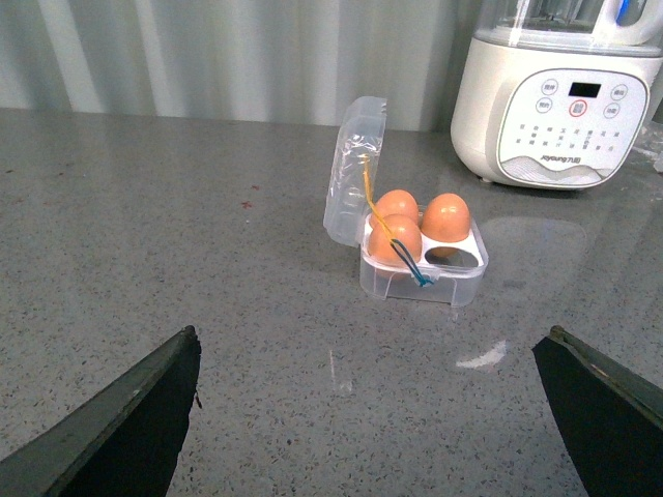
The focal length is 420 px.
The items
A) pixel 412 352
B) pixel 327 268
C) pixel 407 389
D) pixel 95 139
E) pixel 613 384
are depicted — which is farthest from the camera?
pixel 95 139

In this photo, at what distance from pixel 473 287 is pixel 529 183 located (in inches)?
9.76

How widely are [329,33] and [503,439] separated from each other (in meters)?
0.65

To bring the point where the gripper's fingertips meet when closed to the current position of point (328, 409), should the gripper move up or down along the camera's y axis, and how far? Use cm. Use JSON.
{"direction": "down", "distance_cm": 6.9}

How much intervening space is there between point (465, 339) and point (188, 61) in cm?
65.7

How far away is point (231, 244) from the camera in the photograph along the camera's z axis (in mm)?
388

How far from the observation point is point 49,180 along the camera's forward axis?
19.40 inches

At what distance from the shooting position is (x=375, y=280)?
32.4cm

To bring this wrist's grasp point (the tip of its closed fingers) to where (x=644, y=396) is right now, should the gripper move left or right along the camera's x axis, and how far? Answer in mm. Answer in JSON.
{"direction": "right", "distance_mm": 48}

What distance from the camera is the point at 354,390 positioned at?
0.25 m

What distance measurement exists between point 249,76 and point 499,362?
630 millimetres

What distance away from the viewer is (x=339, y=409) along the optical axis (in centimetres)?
24.2

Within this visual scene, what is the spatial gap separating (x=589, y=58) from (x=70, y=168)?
620 millimetres

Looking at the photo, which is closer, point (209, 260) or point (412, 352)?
point (412, 352)

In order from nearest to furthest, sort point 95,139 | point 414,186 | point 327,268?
1. point 327,268
2. point 414,186
3. point 95,139

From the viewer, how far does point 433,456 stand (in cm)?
22.0

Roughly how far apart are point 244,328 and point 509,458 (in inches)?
7.21

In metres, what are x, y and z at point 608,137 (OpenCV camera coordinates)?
(0.314, -0.134, 0.462)

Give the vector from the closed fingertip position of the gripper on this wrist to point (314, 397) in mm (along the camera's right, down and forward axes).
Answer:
(-19, 64, 147)

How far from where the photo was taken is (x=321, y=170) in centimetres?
56.2

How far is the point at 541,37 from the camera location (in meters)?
0.46

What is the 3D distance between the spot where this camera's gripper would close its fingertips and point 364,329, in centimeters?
20.1

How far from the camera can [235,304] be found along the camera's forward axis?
0.32 metres

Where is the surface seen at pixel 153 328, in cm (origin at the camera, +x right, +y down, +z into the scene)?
(-12.5, 5.2, 29.1)

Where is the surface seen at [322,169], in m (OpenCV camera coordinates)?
(-0.011, -0.117, 0.562)

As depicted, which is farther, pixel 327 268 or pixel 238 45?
pixel 238 45

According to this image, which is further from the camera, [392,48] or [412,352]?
[392,48]
